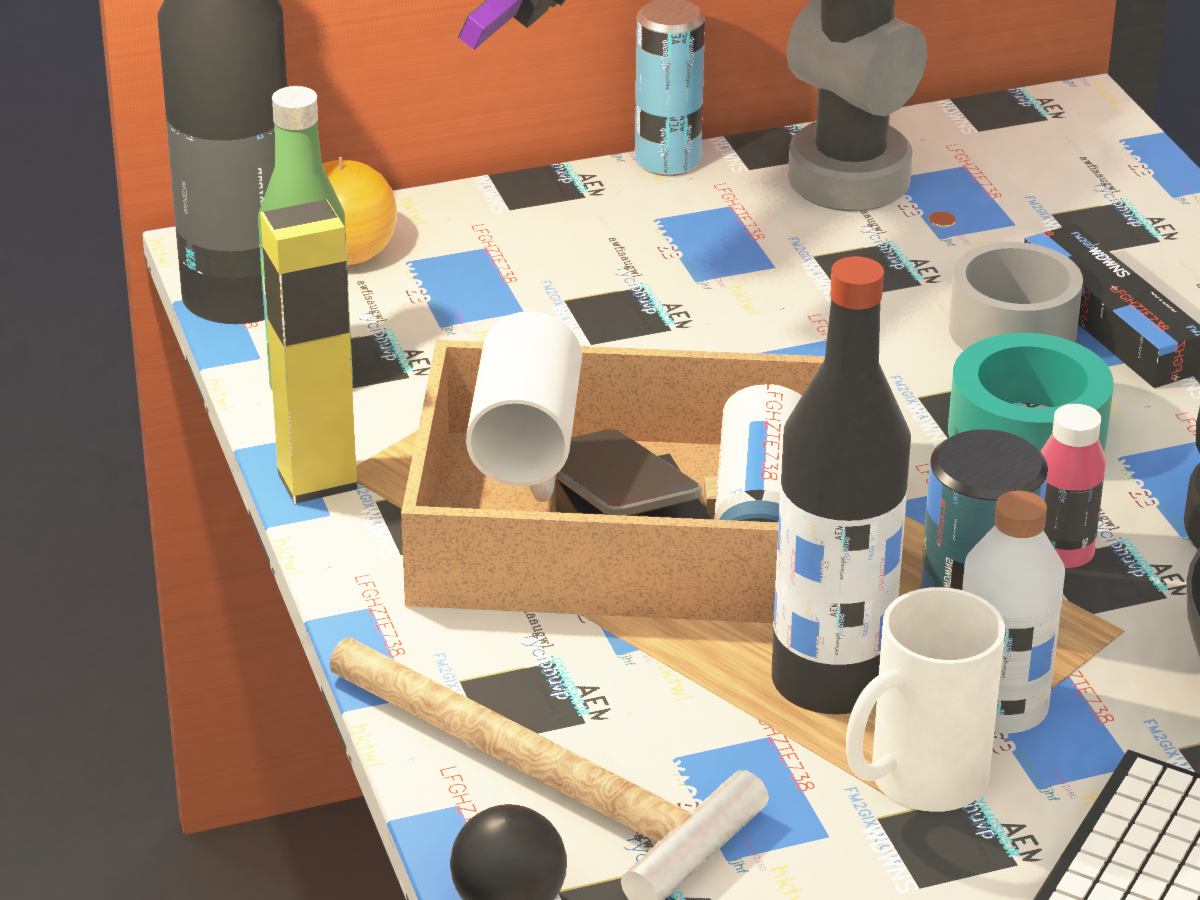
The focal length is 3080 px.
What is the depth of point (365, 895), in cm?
269.3
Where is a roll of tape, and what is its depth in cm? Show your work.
Location: (1026, 380)
Edge pixels: (952, 381), (1111, 401)
Size in the image = √((1111 - 952)² + (401 - 381)²) = 160 px
Actual size ≈ 10.9 cm
Depth = focal length · actual size / size in the image = 3080 · 10.9 / 160 = 209.8 cm
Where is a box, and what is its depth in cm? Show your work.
Location: (310, 349)
Edge pixels: (270, 354), (350, 348)
Size in the image = √((350 - 270)² + (354 - 348)²) = 80 px
Actual size ≈ 5.3 cm
Depth = focal length · actual size / size in the image = 3080 · 5.3 / 80 = 204.1 cm
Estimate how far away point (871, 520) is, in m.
1.824
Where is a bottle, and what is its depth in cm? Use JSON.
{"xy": [1023, 604], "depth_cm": 183.6}
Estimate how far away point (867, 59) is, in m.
2.321
